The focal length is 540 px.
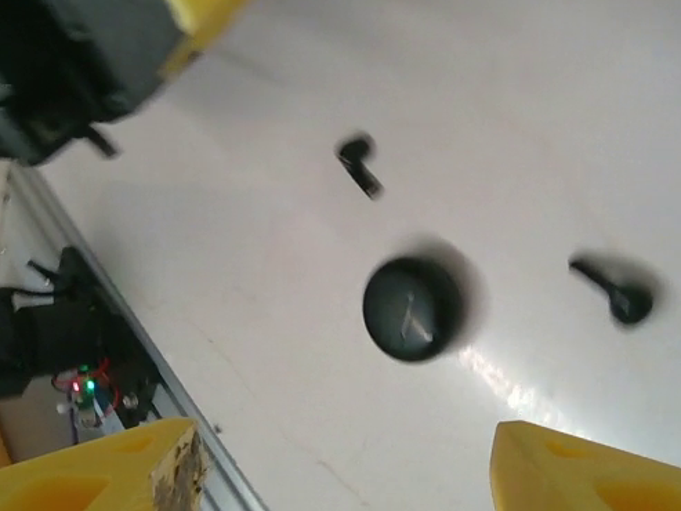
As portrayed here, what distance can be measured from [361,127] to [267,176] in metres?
0.078

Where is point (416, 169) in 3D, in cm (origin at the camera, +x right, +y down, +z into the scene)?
(3.6, -4.0, 25.4)

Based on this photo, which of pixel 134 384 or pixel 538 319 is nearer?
pixel 538 319

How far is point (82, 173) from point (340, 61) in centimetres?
34.0

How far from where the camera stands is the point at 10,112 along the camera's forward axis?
0.537 feet

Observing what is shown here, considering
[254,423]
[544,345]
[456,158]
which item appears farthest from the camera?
[254,423]

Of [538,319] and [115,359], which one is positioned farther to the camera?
[115,359]

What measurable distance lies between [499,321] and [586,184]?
0.215 ft

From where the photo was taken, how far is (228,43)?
0.347m

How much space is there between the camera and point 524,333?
0.221 metres

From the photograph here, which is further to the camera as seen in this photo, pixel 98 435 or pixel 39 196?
pixel 39 196

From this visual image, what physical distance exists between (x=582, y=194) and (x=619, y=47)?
0.174 ft

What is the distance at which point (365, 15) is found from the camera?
0.270m

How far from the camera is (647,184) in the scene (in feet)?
0.616

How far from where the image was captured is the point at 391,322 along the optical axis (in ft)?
0.811

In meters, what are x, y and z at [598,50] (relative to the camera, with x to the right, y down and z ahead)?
(0.095, -0.075, 0.196)

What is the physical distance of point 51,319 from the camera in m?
0.445

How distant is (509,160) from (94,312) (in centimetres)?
38.9

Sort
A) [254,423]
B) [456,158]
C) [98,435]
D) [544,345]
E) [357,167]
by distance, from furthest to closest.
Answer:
[98,435] > [254,423] > [357,167] > [456,158] > [544,345]

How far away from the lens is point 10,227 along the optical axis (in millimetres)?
675

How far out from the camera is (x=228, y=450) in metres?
0.369

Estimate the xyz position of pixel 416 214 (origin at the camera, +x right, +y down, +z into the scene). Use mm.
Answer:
(36, -19, 255)

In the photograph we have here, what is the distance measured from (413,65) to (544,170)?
82mm
